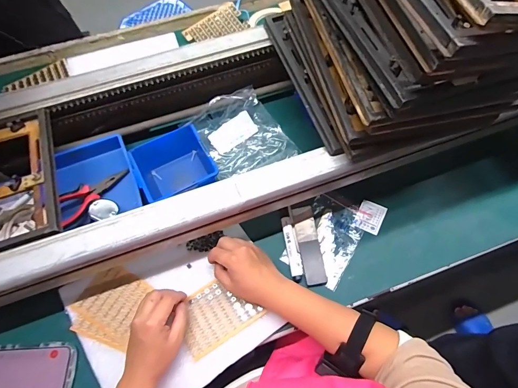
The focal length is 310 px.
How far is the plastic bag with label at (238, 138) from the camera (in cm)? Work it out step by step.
Edge pixels: (222, 95), (258, 168)
Real size ≈ 14.8 cm
Size in pixels = √((258 - 222)² + (168 - 95)²) = 81 px
Distance from the camera = focal length · real size / size in pixels = 310 · 14.8 / 81 = 56.6 cm
